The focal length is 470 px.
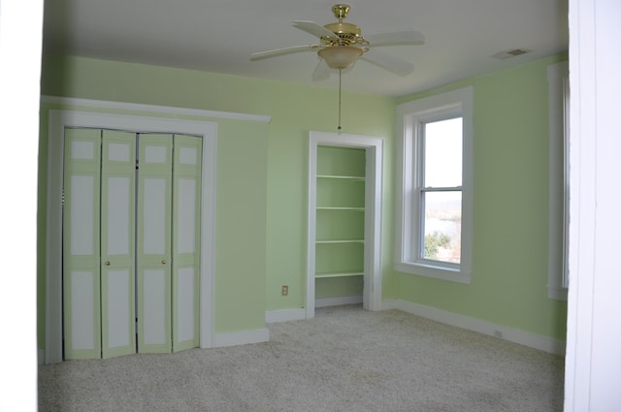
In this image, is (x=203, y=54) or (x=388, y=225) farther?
(x=388, y=225)

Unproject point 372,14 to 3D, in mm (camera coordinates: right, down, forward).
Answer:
(457, -1424, 3488)

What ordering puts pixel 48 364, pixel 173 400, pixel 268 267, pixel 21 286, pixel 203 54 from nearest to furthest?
pixel 21 286 → pixel 173 400 → pixel 48 364 → pixel 203 54 → pixel 268 267

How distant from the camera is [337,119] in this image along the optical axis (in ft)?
19.2

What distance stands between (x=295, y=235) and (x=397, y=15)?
286 centimetres

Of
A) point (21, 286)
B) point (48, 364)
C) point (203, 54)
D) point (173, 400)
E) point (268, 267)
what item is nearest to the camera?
point (21, 286)

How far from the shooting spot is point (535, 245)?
450 centimetres

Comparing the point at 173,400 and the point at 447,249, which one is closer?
the point at 173,400

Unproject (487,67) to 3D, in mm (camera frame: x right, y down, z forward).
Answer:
(1790, -1403, 4758)

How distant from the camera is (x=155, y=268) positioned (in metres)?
4.15

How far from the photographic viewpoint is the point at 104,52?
445 cm

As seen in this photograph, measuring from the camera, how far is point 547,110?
173 inches

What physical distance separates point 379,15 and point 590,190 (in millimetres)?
3108

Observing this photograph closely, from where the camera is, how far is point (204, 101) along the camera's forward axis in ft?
16.7

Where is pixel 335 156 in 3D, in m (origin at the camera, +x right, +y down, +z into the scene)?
(0.33, -0.66, 6.30)

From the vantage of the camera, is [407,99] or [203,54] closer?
[203,54]

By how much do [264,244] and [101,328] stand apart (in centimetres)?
160

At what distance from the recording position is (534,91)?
4523 mm

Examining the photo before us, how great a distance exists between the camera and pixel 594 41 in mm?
744

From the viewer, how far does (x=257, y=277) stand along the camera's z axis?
457 cm

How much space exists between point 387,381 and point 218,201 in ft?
7.08

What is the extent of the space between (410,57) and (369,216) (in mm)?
2239

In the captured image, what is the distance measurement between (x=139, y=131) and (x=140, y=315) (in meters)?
1.61
